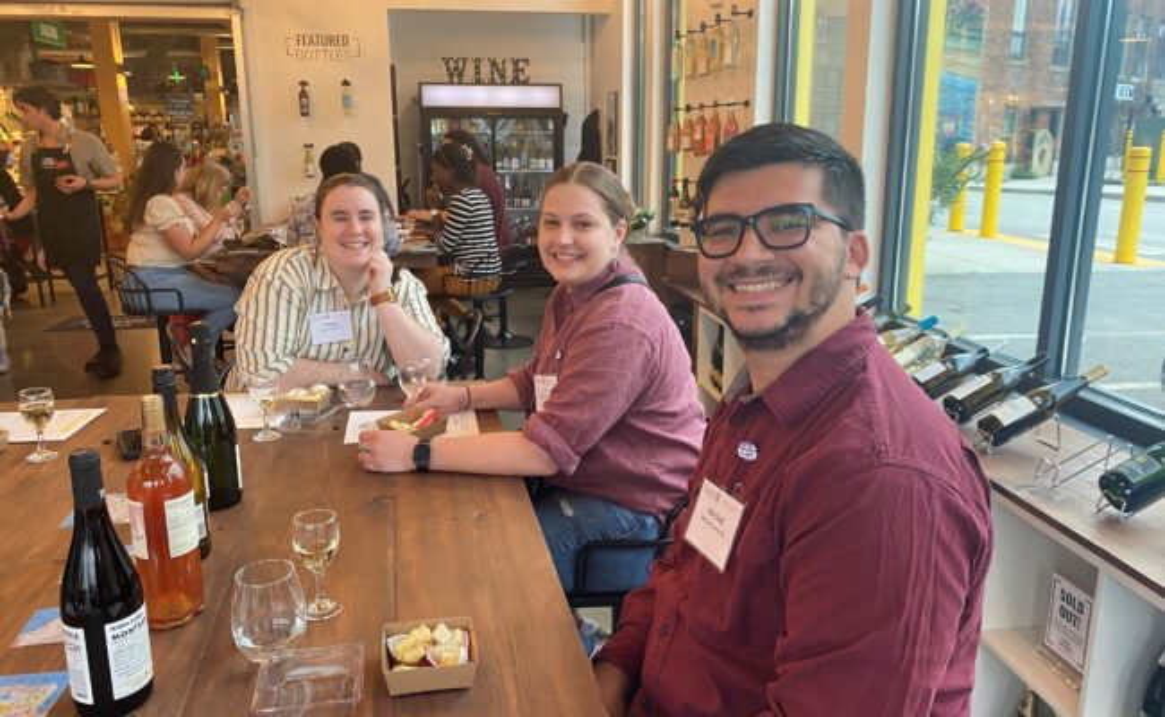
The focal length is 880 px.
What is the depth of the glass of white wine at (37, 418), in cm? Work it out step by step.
Opposite edges: (36, 387), (39, 463)
Actual span ≈ 17.0 cm
Span in pixels = √((39 − 36)² + (463 − 387)²) = 76 px
Distance from the camera = focal length × actual span ÷ span in pixels = 880 × 17.0 ÷ 76 = 196.8 cm
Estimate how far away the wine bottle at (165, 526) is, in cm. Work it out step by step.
Opposite edges: (150, 393), (172, 628)
Actual span ≈ 34.4 cm
Span in pixels = √((172 − 150)² + (628 − 393)²) = 236 px
Distance from the camera = focal length × actual span ÷ span in pixels = 880 × 34.4 ÷ 236 = 128.3 cm
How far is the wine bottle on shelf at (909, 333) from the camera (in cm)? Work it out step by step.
Opposite edges: (883, 343), (937, 316)
Actual span ≈ 19.3 cm
Span in pixels = √((937 − 883)² + (343 − 316)²) = 60 px
Distance from the camera = focal length × actual span ÷ span in pixels = 880 × 19.3 ÷ 60 = 283.1 cm
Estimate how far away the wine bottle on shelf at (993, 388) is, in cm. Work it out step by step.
Opposite edges: (949, 416), (1044, 355)
Actual span ≈ 29.3 cm
Span in pixels = √((1044 − 949)² + (416 − 355)²) = 113 px
Distance from the camera = focal length × actual span ÷ span in pixels = 880 × 29.3 ÷ 113 = 228.2 cm
